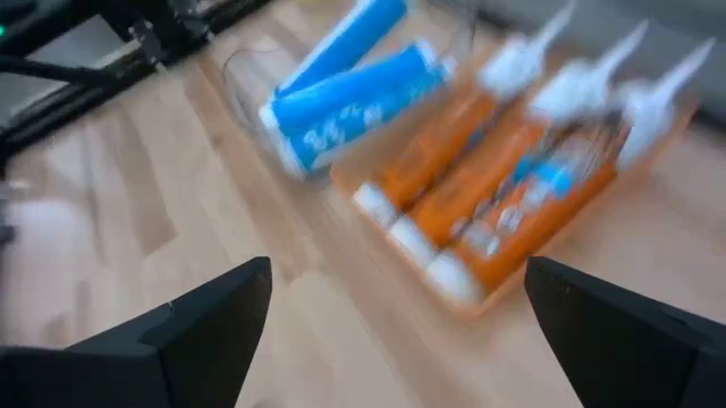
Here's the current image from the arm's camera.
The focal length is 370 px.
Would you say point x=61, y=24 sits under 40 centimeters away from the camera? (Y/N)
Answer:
N
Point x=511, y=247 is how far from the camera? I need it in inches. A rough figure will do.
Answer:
Roughly 11 inches
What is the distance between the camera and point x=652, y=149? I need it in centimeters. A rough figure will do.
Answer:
Roughly 28 centimeters
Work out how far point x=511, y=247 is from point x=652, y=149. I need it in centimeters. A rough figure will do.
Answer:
Roughly 14 centimeters
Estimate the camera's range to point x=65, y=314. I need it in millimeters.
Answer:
Roughly 421 millimeters
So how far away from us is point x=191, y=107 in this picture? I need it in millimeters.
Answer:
Roughly 587 millimeters
